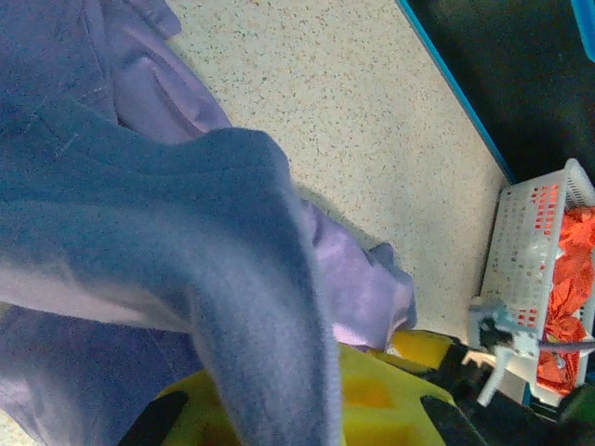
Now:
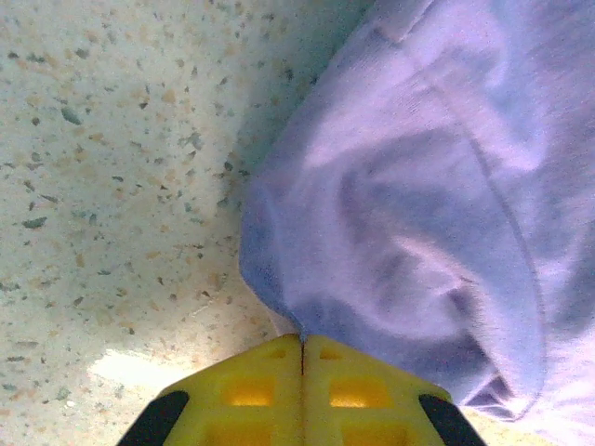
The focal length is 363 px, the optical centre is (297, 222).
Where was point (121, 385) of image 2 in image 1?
out of view
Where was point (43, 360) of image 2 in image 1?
out of view
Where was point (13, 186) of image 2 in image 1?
out of view
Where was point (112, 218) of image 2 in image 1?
out of view
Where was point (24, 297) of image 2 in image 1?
out of view
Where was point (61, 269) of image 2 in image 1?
out of view
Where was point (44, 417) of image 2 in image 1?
out of view
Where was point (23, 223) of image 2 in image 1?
out of view
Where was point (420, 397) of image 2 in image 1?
on the gripper
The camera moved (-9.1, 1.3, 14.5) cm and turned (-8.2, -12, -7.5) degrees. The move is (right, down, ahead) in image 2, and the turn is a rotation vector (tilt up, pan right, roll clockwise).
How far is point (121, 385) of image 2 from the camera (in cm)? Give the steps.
Same point in image 1: out of view, so can't triangulate
Depth ≈ 9.9 cm
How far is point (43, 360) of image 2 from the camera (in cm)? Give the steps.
Same point in image 1: out of view, so can't triangulate
Depth ≈ 8.9 cm
